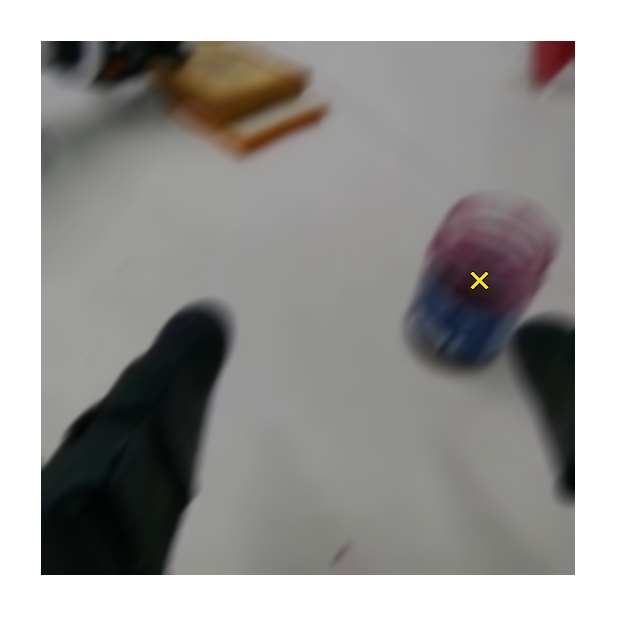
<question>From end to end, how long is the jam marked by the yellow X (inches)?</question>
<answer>3.4 inches</answer>
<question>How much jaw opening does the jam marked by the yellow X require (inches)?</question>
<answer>2.0 inches</answer>
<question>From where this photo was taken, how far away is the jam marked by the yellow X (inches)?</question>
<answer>7.6 inches</answer>
